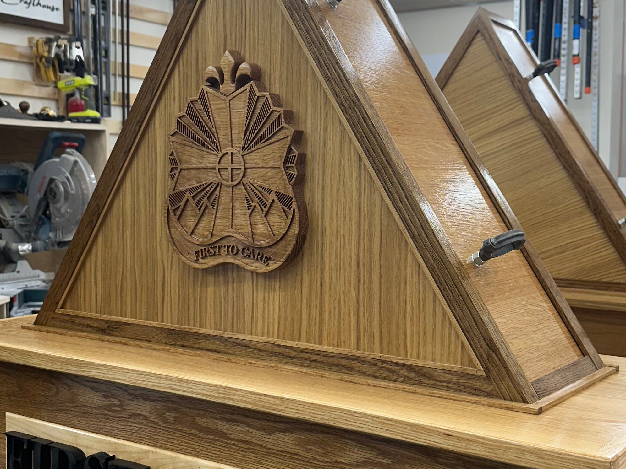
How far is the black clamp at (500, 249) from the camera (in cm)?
103.7
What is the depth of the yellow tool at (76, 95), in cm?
439.8
